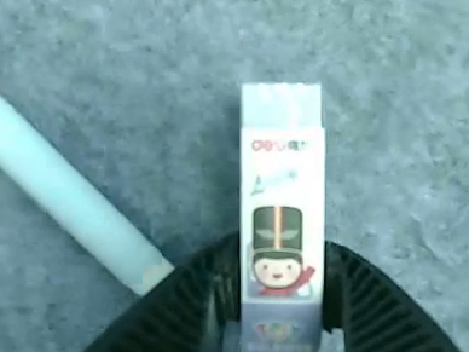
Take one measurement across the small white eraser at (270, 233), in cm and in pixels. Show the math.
True span ≈ 1.8 cm
Edges: (239, 233), (324, 234)
Apparent span = √((324 − 239)² + (234 − 233)²) = 85 px
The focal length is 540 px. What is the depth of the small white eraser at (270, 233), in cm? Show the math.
Distance = focal length × true span ÷ apparent span = 540 × 1.8 ÷ 85 = 11.4 cm
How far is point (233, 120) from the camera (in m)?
0.151
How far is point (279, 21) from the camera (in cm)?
14.5
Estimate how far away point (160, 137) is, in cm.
15.3
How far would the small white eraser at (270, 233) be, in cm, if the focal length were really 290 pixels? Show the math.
Distance = focal length × true span ÷ apparent span = 290 × 1.8 ÷ 85 = 6.1 cm
